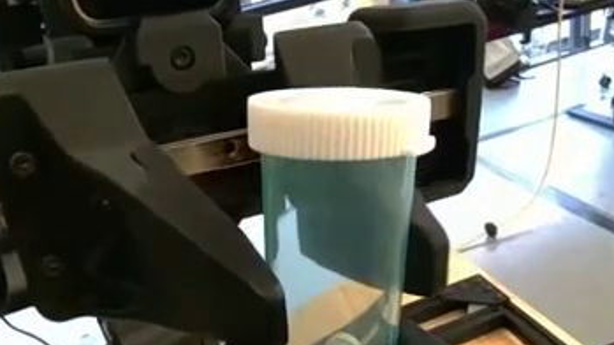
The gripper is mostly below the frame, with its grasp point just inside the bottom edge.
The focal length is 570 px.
Give the up/down error between the gripper's forward axis and the blue-green medicine bottle, measured in the wrist camera view. Report lengths in centimeters.
=> up 4.2 centimeters
What distance separates the blue-green medicine bottle from the camera? Report lengths in centimeters.
=> around 7.7 centimeters
